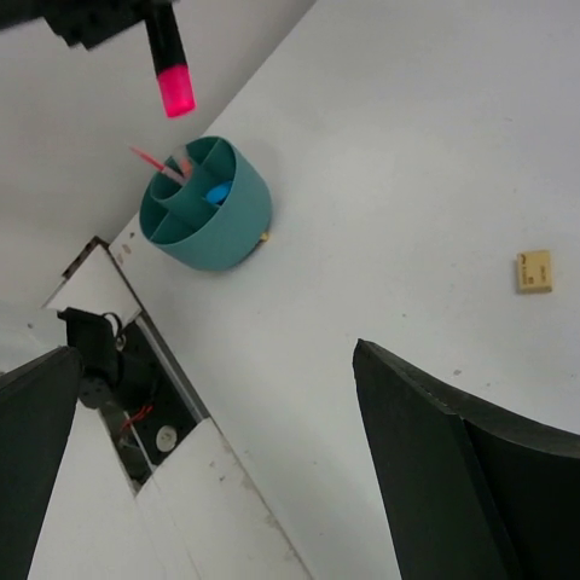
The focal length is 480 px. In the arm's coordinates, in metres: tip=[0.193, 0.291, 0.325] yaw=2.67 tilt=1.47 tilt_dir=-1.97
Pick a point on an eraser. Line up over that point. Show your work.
Eraser: pixel (535, 272)
Spot straight below the gripper: (455, 496)
Offset right in the image ≈ 0.105 m
Offset up in the image ≈ 0.153 m
Image right, in the arm's axes = (cos(yaw), sin(yaw)) = (cos(2.67), sin(2.67)) = (-0.891, 0.454)
Image up, in the arm's axes = (-sin(yaw), cos(yaw)) = (-0.454, -0.891)
Move = offset right × image right + offset up × image up = 0.105 × (-0.891, 0.454) + 0.153 × (-0.454, -0.891) = (-0.163, -0.089) m
New position = tip + move = (0.193, 0.291) + (-0.163, -0.089) = (0.030, 0.202) m
Length of the move = √((-0.163)² + (-0.089)²) = 0.186 m
Lined up to begin with (within 0.02 m)? 0.186 ≥ 0.02, so no
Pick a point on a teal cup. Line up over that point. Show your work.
Teal cup: pixel (210, 236)
Spot straight below the gripper: (455, 496)
Offset right in the image ≈ -0.166 m
Offset up in the image ≈ 0.268 m
Image right, in the arm's axes = (cos(yaw), sin(yaw)) = (cos(2.67), sin(2.67)) = (-0.891, 0.454)
Image up, in the arm's axes = (-sin(yaw), cos(yaw)) = (-0.454, -0.891)
Move = offset right × image right + offset up × image up = -0.166 × (-0.891, 0.454) + 0.268 × (-0.454, -0.891) = (0.026, -0.314) m
New position = tip + move = (0.193, 0.291) + (0.026, -0.314) = (0.219, -0.023) m
Length of the move = √(0.026² + (-0.314)²) = 0.315 m
Lined up to begin with (within 0.02 m)? 0.315 ≥ 0.02, so no
